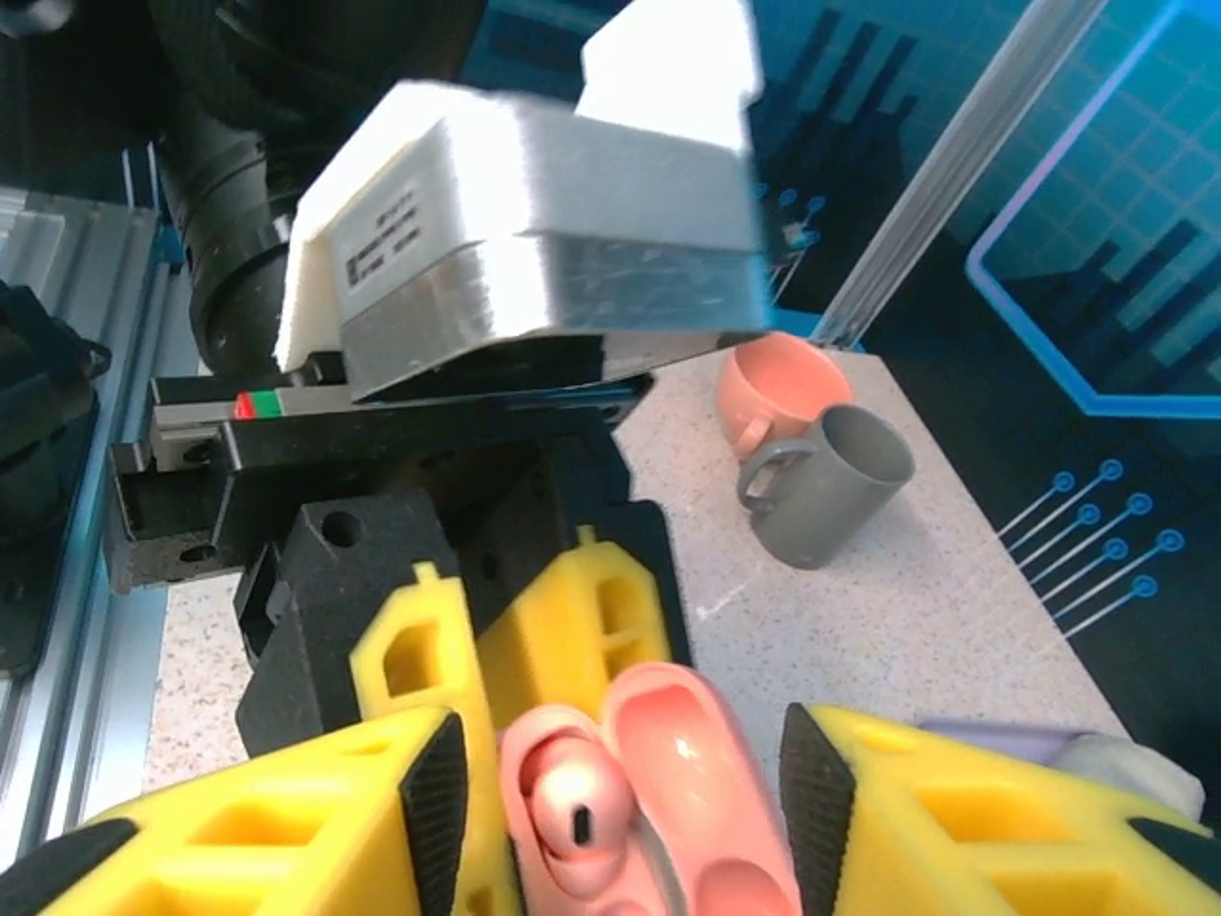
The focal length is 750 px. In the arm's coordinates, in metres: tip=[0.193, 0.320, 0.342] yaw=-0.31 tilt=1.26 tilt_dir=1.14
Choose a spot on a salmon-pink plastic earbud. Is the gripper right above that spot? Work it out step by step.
Salmon-pink plastic earbud: at (579, 792)
Where the gripper would land: (540, 840)
Error right in the image ≈ 0.004 m
Error up in the image ≈ 0.006 m
Image right, in the arm's axes = (cos(yaw), sin(yaw)) = (cos(-0.31), sin(-0.31)) = (0.952, -0.305)
Image up, in the arm's axes = (-sin(yaw), cos(yaw)) = (0.305, 0.952)
Move = error right × image right + error up × image up = 0.004 × (0.952, -0.305) + 0.006 × (0.305, 0.952) = (0.006, 0.004) m
Goal = tip + move = (0.193, 0.320) + (0.006, 0.004) = (0.199, 0.324) m
Distance to move = √(0.006² + 0.004²) = 0.007 m
Lined up (within 0.02 m)? 0.007 < 0.02, so yes
